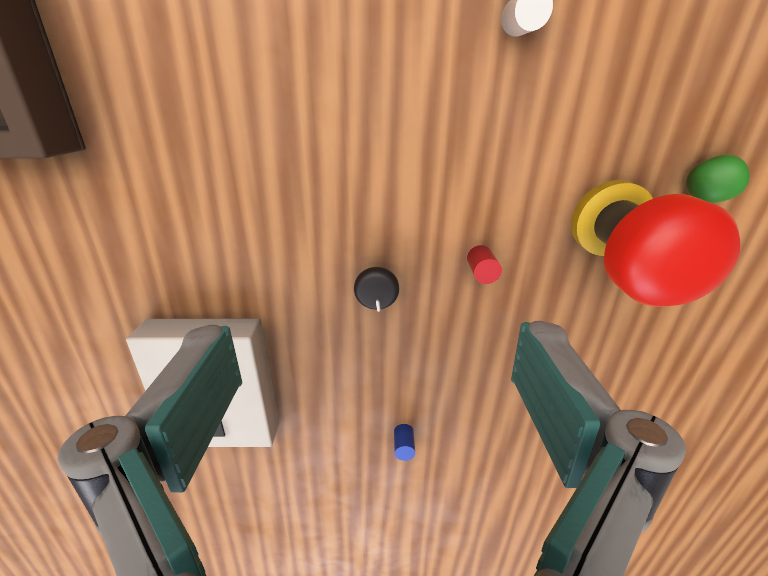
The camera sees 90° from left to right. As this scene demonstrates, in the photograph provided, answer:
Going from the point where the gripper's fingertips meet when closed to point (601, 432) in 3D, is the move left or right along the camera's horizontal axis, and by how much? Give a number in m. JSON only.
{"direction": "right", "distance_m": 0.057}

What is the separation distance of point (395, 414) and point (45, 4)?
31.7 centimetres

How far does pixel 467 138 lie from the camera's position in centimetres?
21.2

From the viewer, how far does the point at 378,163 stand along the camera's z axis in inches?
8.59

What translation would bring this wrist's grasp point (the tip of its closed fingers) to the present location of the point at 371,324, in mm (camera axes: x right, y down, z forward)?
(-6, 3, 134)

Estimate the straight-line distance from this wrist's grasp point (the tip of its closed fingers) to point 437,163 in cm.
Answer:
12.9

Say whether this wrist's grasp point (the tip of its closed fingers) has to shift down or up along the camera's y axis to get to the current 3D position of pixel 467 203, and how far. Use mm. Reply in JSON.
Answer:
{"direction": "up", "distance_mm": 72}

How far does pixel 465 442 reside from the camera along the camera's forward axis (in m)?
0.323

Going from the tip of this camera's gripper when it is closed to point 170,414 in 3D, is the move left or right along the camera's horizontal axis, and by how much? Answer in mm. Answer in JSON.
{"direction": "left", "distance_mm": 50}

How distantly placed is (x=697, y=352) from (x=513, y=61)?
24.3cm

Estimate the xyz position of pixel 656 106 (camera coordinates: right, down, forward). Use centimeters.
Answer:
(14.4, -9.6, 20.4)

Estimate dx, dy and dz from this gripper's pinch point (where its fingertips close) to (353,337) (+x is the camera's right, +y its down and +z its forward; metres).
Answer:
(-0.019, 0.013, 0.139)

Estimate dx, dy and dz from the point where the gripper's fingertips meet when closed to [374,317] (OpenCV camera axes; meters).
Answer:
(-0.004, -0.002, 0.131)

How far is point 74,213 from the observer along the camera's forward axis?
23.2 centimetres

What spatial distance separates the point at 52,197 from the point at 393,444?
0.955 ft

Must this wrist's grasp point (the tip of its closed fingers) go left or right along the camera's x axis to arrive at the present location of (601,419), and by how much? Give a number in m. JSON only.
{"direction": "right", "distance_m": 0.056}

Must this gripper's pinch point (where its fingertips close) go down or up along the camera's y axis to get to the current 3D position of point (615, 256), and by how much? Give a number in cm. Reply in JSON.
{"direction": "up", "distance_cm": 3.7}

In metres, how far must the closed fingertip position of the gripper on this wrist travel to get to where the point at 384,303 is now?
0.104

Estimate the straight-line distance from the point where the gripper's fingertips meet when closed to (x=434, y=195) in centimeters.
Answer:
12.4

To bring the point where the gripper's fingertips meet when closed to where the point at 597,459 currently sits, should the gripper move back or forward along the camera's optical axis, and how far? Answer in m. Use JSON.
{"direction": "back", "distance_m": 0.052}
